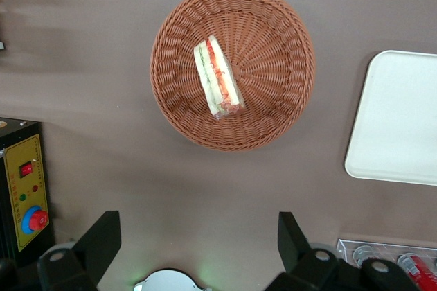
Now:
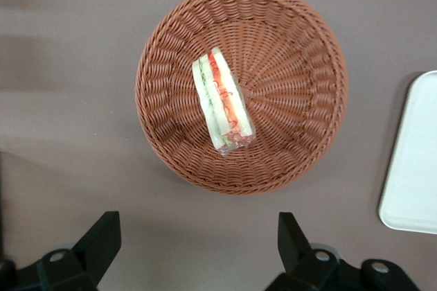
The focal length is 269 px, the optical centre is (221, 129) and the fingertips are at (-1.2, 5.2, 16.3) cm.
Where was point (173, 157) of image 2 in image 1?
[181, 123]
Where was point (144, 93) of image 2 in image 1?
[157, 73]
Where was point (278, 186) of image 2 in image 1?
[263, 144]
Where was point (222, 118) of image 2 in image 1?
[217, 92]
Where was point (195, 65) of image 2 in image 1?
[196, 50]
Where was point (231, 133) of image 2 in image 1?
[223, 103]
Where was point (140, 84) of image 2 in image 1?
[154, 66]
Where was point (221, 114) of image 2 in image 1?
[216, 89]
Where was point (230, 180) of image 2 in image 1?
[226, 140]
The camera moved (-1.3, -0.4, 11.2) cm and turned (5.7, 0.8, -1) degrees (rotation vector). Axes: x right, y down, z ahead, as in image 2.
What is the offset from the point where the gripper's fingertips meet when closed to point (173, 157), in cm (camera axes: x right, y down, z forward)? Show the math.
Match in image 1: (181, 123)
Lens distortion: small
Corrected for the turn = (181, 123) rotated by (-5.7, -0.8, 1) degrees = (177, 149)
Disparity in y = 149 - 157 = -8 px, too small to triangulate
Estimated depth: about 40.2 cm
Right of the camera = (x - centre x) * depth / focal length = (173 - 221) * 40.2 / 269 = -7.2 cm
Down from the camera = (y - centre y) * depth / focal length = (157 - 129) * 40.2 / 269 = 4.2 cm
From the fingertips = (right, down, depth) - fingertips = (-7.2, 4.2, 40.2) - (-1.2, 5.2, 16.3) = (-6.0, -1.0, 23.9) cm
Would the fingertips close on that exact spot? no
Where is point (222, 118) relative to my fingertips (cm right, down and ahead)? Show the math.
Match in image 1: (217, 92)
Lens distortion: small
Corrected for the turn = (217, 92) rotated by (-5.7, -0.8, 1) degrees = (214, 119)
Disparity in x = 214 - 222 = -8 px, too small to triangulate
Estimated depth: about 31.8 cm
Right of the camera = (x - centre x) * depth / focal length = (222 - 221) * 31.8 / 269 = 0.1 cm
Down from the camera = (y - centre y) * depth / focal length = (118 - 129) * 31.8 / 269 = -1.3 cm
From the fingertips = (right, down, depth) - fingertips = (0.1, -1.3, 31.8) - (-1.2, 5.2, 16.3) = (1.3, -6.5, 15.5) cm
Would the fingertips close on that exact spot? no
